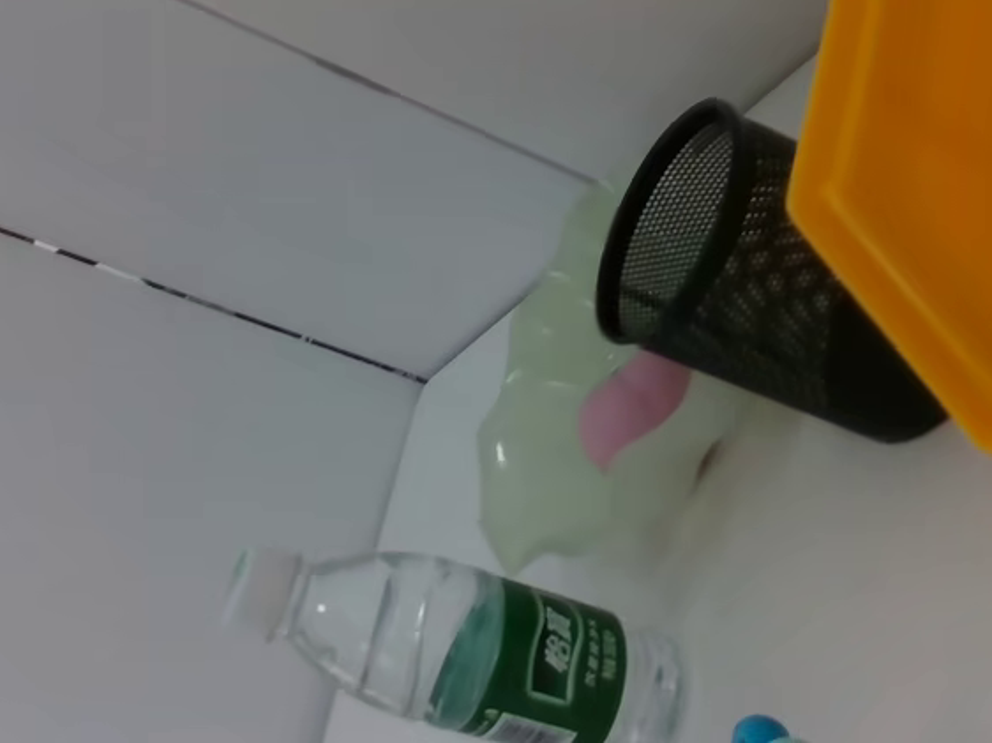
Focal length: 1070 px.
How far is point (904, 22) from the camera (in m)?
0.241
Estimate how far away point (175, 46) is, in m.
0.625
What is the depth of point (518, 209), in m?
0.705
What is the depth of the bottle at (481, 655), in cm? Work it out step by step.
True span ≈ 17.7 cm
Edges: (233, 582), (677, 713)
Apparent span = √((677 − 233)² + (713 − 582)²) = 463 px
Distance from the camera = focal length × true span ÷ apparent span = 1070 × 17.7 ÷ 463 = 40.9 cm
